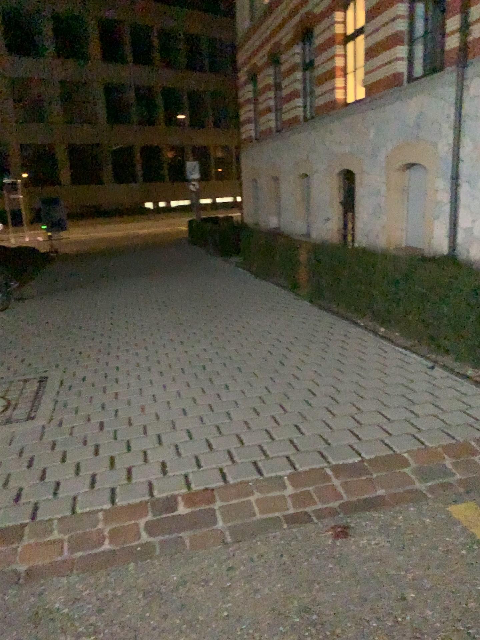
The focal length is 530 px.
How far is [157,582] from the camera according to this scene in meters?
2.19

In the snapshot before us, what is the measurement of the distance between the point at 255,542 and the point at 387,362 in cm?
256

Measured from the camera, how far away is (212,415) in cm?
375

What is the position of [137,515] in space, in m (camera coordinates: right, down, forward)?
(-0.51, 1.01, 2.64)

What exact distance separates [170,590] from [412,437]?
173cm

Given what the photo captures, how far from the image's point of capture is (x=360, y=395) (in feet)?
12.8

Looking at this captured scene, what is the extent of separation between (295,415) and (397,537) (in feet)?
4.45

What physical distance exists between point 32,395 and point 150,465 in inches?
71.3

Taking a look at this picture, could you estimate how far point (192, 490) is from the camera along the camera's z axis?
9.24 ft

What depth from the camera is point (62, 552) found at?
2.43m

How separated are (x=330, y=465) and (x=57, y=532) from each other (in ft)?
4.80

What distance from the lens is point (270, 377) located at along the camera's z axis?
174 inches

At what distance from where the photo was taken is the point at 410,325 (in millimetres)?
4910

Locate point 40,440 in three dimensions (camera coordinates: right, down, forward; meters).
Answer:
(-1.33, 0.85, 3.54)

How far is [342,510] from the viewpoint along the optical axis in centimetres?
258

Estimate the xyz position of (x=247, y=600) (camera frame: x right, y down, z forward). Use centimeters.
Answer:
(3, 111, 205)

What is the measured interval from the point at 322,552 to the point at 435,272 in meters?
2.95

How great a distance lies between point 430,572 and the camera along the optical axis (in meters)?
2.13
